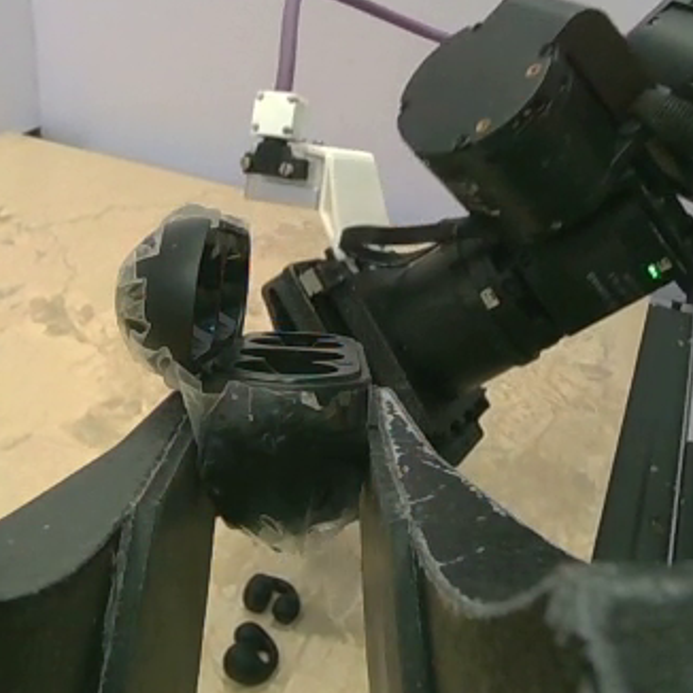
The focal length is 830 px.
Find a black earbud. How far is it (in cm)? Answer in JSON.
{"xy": [251, 657], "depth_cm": 34.7}
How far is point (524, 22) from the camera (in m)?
0.260
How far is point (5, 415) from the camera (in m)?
0.489
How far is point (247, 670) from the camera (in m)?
0.343
